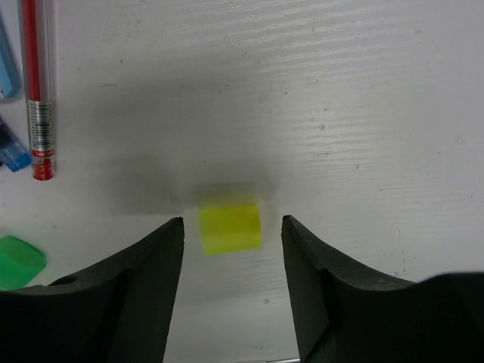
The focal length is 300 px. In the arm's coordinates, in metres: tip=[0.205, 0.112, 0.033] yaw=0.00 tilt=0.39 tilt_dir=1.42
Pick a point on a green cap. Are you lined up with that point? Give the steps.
Green cap: at (23, 261)
Where the gripper would land: (232, 213)
Error right in the image ≈ -0.111 m
Error up in the image ≈ -0.020 m
Image right, in the arm's axes = (cos(yaw), sin(yaw)) = (cos(0.00), sin(0.00)) = (1.000, 0.000)
Image up, in the arm's axes = (-sin(yaw), cos(yaw)) = (0.000, 1.000)
Move = error right × image right + error up × image up = -0.111 × (1.000, 0.000) + (-0.020) × (0.000, 1.000) = (-0.111, -0.020) m
Goal = tip + move = (0.205, 0.112) + (-0.111, -0.020) = (0.094, 0.092) m
Distance to move = √((-0.111)² + (-0.020)²) = 0.113 m
Lined up (within 0.02 m)? 0.113 ≥ 0.02, so no
